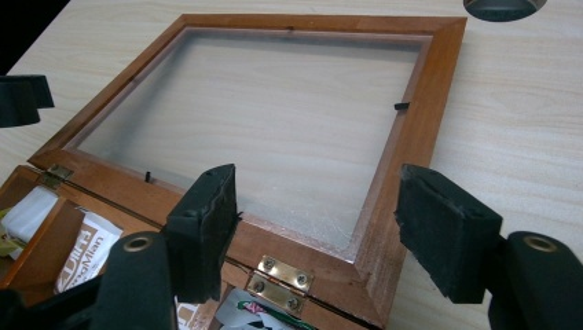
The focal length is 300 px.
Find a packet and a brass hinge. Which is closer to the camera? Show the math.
Packet: pixel (99, 234), depth ≈ 17.9 cm
Brass hinge: pixel (279, 282), depth ≈ 11.9 cm
Compare the depths: 11.9 < 17.9
Answer: brass hinge
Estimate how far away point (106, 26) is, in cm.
37.1
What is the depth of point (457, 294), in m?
0.07
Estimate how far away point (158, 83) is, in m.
0.29
